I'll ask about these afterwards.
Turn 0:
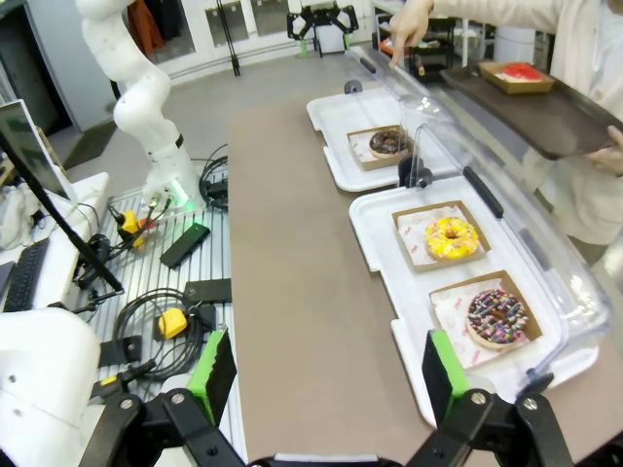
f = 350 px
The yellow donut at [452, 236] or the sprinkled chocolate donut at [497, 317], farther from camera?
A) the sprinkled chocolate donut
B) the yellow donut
B) the yellow donut
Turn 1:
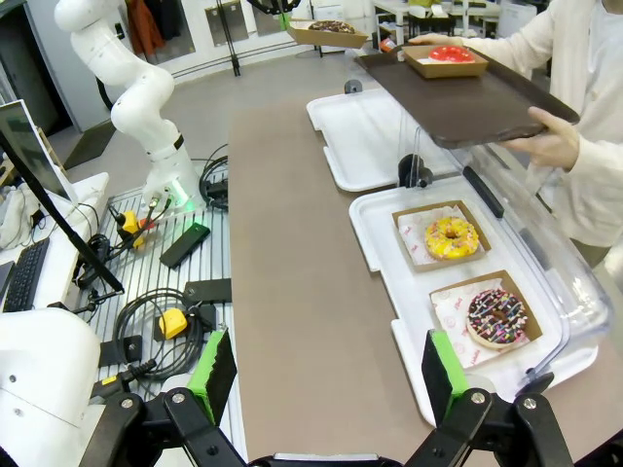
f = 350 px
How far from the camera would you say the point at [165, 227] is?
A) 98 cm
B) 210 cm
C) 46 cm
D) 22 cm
A) 98 cm
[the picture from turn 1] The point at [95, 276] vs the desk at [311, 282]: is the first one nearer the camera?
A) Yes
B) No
B) No
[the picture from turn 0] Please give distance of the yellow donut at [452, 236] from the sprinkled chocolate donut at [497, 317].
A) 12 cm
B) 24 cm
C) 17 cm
C) 17 cm
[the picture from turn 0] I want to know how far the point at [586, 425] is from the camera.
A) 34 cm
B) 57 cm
A) 34 cm
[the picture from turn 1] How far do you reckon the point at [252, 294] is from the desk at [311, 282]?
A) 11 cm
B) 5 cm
A) 11 cm
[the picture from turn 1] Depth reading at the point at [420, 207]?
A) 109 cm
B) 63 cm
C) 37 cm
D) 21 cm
B) 63 cm
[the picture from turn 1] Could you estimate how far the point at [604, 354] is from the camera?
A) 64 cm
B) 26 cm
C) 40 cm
C) 40 cm
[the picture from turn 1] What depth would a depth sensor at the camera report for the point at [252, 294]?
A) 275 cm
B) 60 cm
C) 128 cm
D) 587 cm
B) 60 cm
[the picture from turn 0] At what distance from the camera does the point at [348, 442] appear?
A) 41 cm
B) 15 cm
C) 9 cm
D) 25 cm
A) 41 cm
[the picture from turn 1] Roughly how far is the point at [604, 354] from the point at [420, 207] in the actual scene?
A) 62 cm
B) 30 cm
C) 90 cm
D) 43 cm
D) 43 cm
